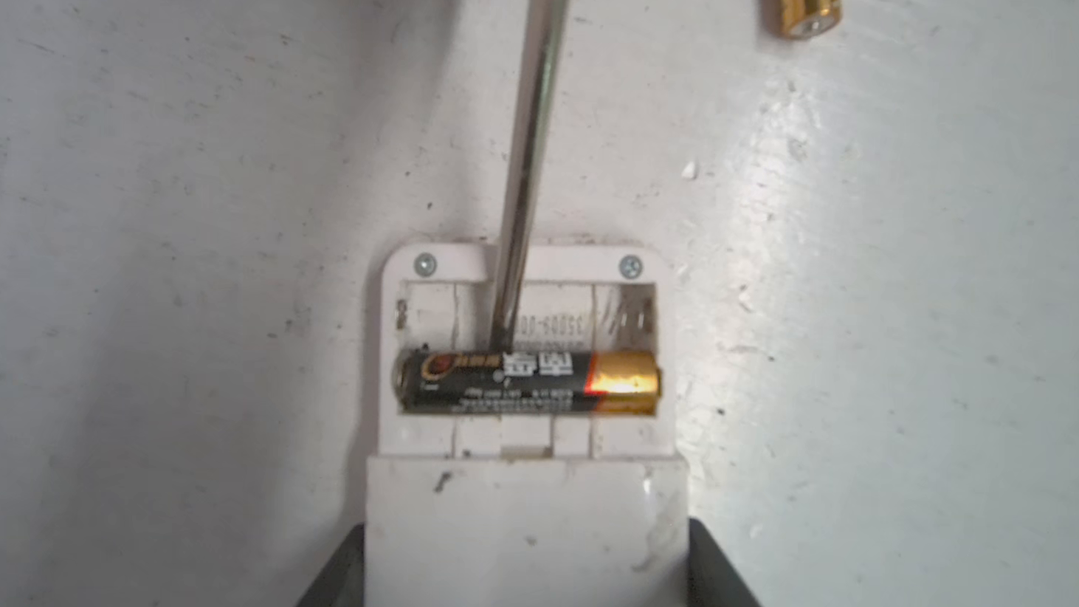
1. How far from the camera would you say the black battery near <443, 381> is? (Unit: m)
0.087 m
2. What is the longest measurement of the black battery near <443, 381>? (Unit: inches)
1.8 in
